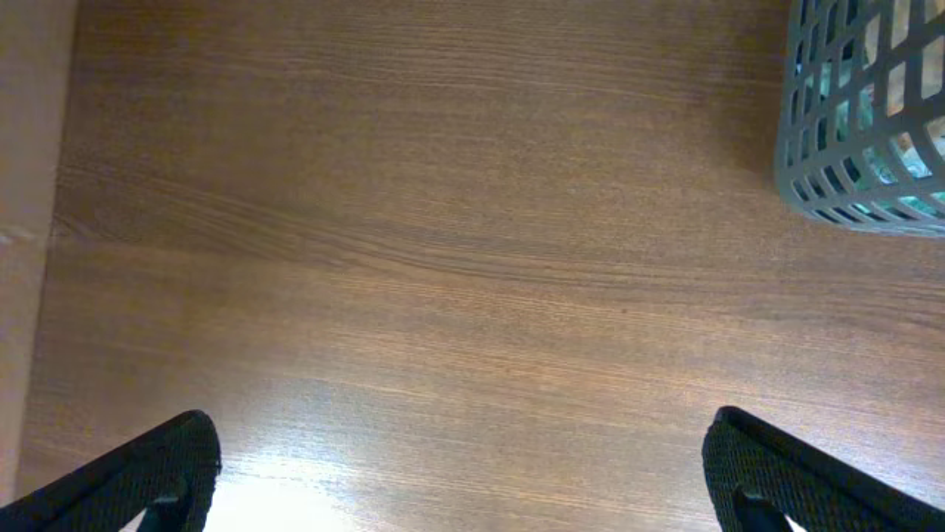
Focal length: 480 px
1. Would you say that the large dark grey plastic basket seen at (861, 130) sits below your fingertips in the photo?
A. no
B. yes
A. no
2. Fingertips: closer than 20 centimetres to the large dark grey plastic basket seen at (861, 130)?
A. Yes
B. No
B. No
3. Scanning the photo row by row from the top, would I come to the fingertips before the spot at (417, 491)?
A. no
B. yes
B. yes
